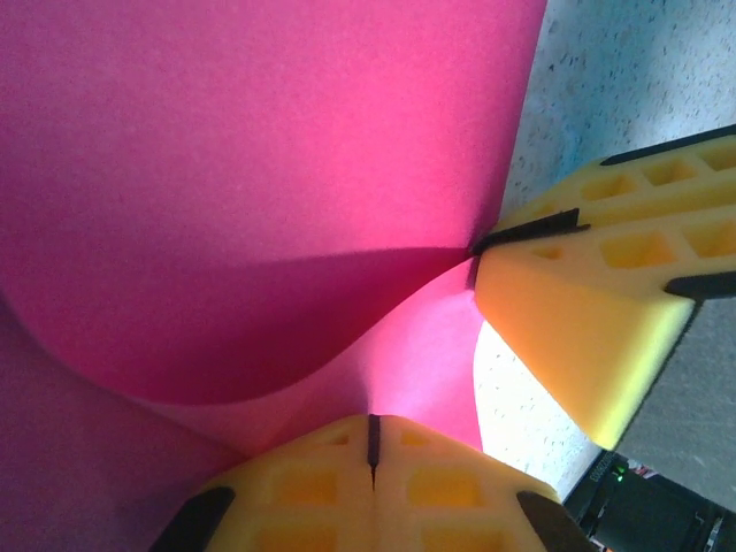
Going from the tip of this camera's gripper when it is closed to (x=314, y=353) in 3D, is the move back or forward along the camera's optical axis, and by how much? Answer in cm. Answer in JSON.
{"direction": "back", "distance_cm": 1.8}

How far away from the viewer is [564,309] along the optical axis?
79 millimetres

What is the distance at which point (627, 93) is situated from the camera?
136 millimetres

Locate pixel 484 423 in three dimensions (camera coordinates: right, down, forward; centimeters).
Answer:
(3.8, 4.8, 14.6)

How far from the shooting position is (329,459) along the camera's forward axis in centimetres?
7.2

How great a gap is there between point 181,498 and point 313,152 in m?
0.05

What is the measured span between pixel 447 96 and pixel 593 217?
39 millimetres

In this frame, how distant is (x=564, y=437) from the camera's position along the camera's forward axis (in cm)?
24.0

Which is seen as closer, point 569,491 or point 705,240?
point 705,240

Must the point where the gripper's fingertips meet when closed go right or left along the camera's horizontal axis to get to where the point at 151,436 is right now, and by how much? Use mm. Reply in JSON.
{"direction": "left", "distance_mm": 30}

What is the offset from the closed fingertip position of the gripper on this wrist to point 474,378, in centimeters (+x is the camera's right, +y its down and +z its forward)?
(2.9, -0.5, 3.4)

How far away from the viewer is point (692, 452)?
78mm

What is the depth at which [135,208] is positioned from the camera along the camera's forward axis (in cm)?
4.7

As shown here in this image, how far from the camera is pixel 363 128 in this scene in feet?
0.22

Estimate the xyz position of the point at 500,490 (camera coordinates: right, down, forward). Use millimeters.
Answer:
(19, 30, 63)

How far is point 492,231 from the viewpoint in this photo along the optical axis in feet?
0.33

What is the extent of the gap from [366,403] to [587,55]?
0.10m

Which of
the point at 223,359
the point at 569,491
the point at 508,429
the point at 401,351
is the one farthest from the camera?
the point at 569,491

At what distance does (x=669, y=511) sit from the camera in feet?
1.07

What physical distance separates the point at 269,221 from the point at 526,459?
0.18 metres

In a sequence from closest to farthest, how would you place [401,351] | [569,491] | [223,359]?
1. [223,359]
2. [401,351]
3. [569,491]

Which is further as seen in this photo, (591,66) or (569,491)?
(569,491)

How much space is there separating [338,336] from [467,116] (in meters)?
0.05

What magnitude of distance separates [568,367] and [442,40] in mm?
61

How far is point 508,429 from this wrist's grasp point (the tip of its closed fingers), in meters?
0.09

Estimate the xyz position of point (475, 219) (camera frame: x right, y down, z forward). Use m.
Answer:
(0.023, -0.012, 0.097)

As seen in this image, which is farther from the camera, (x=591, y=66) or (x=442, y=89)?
(x=591, y=66)
